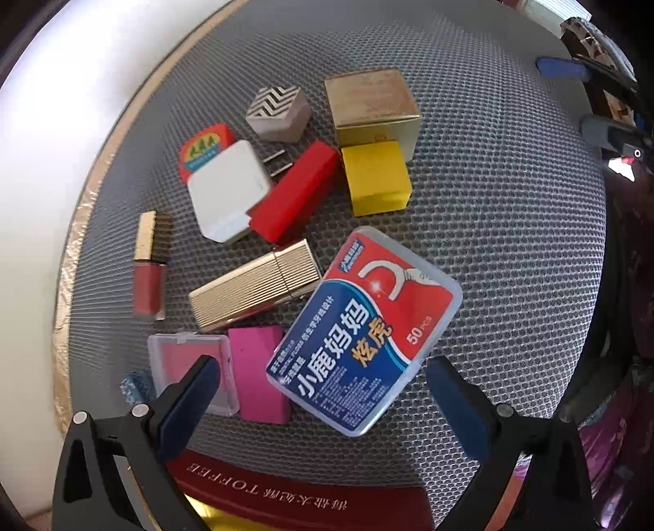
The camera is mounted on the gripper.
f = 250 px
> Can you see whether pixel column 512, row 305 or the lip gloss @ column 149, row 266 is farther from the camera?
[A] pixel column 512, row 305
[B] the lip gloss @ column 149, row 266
B
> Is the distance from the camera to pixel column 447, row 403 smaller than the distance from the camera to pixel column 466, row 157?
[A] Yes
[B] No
A
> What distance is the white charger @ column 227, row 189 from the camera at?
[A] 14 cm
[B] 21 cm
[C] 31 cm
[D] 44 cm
A
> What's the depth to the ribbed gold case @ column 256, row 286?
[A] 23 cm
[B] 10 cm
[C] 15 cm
C
